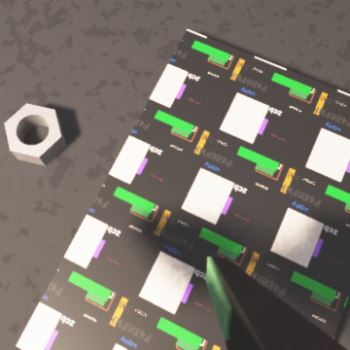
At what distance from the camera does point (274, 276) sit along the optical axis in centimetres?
25.6

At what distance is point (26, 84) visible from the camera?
0.301 m

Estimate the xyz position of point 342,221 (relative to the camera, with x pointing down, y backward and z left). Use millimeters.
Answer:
(26, -267, -94)

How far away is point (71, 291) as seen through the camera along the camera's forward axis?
24.8cm

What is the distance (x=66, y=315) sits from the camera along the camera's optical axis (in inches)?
9.62

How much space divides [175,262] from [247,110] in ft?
0.336

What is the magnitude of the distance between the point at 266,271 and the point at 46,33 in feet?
0.703

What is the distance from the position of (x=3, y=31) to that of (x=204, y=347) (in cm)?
24.5

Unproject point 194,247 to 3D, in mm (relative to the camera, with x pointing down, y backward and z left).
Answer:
(41, -258, -10)

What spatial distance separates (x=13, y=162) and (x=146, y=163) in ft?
0.286

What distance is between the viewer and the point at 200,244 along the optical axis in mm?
259

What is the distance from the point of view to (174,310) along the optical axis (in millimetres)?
248

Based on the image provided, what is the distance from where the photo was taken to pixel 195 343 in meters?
0.243

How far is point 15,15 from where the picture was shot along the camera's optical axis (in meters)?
0.316
